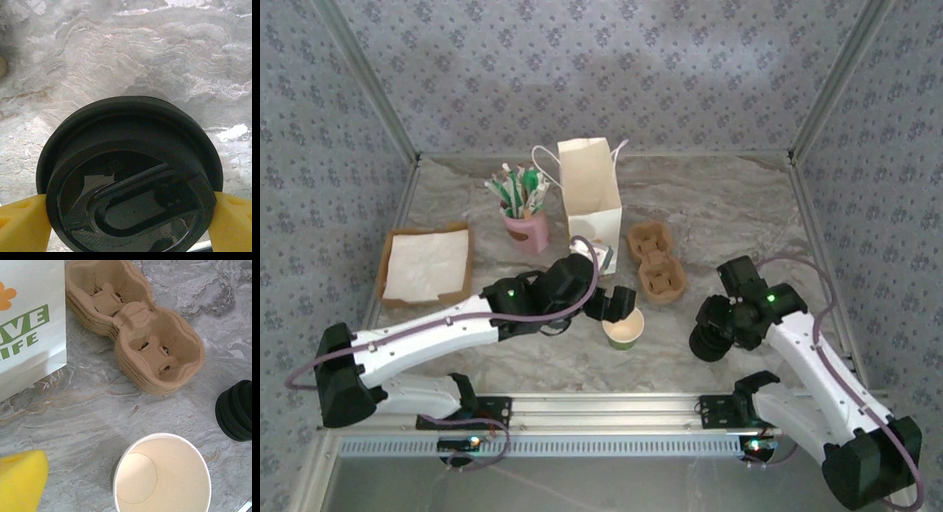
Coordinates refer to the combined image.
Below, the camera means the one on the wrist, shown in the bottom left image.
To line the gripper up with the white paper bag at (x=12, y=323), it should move 4.2 inches left and 1.7 inches up.
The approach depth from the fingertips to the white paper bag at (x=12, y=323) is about 3.7 inches.
